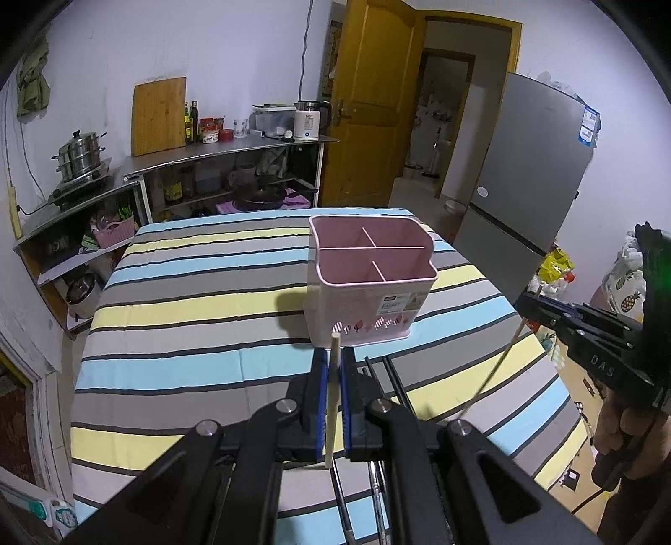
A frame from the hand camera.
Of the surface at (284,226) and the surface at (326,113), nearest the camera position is the surface at (284,226).
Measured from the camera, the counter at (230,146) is 1.078 metres away.
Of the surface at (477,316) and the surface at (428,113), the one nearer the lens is the surface at (477,316).
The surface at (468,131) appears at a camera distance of 2.247 metres.
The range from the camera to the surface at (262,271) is 0.414 metres.
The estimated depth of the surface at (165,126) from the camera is 0.980 metres.
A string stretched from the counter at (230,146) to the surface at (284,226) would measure 0.874 metres.
